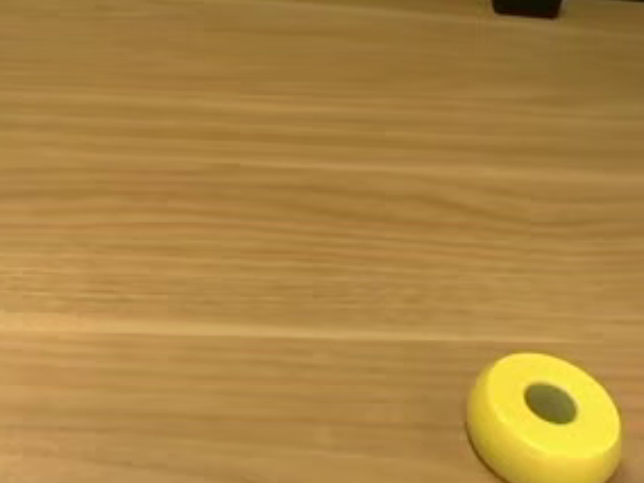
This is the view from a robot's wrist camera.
Q: Which one is more distant from the lens: point (298, 416) or point (479, 7)?
a: point (298, 416) b: point (479, 7)
A: b
Q: Nearer to camera: point (500, 26), or point (282, 214)?
a: point (282, 214) b: point (500, 26)
A: a
Q: How much distance separates the camera from point (51, 148)?
a: 6.9 inches b: 10.2 inches c: 4.6 inches d: 15.1 inches
A: d
Q: depth of point (502, 214) relative to point (289, 307), how much more
a: 1.5 inches b: 6.0 inches c: 12.0 inches d: 3.0 inches
A: d
